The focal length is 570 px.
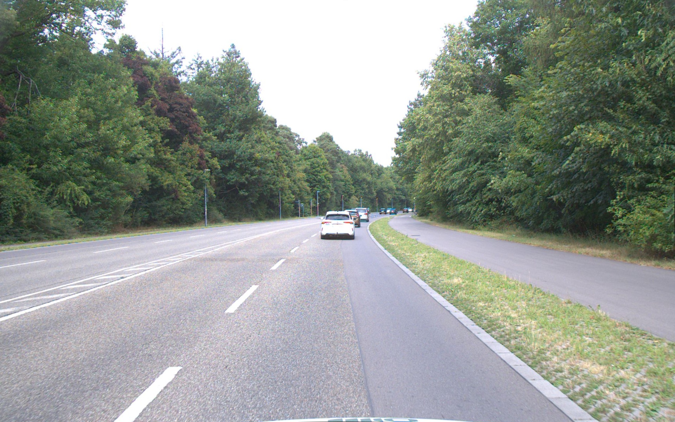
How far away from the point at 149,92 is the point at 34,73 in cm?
1510

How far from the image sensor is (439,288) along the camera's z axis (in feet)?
36.0

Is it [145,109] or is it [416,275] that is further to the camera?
[145,109]

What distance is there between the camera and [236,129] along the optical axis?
6802 centimetres

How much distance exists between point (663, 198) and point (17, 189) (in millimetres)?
26434

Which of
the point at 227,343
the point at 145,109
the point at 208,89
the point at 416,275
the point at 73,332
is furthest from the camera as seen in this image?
the point at 208,89

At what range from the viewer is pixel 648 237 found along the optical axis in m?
14.6

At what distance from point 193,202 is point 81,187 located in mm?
20422

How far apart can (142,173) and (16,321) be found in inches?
1215

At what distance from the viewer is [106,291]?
10.5 metres

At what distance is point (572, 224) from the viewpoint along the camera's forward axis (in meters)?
26.2

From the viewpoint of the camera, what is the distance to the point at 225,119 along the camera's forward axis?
222 feet

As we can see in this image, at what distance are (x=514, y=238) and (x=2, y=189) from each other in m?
23.7

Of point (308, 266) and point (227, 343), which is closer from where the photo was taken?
point (227, 343)

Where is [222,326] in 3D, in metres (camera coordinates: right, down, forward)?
(-1.53, 1.45, 7.24)

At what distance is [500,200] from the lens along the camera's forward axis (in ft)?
127

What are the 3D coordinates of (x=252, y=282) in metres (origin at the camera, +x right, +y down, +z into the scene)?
(-1.87, 1.48, 11.78)

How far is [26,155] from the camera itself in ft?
102

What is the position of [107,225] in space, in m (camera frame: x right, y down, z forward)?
(-15.29, 1.14, 36.90)

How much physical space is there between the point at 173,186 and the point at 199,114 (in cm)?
2204

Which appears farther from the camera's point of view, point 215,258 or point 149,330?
point 215,258

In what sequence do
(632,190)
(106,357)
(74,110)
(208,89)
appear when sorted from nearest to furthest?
(106,357), (632,190), (74,110), (208,89)

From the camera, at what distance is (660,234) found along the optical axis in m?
15.0
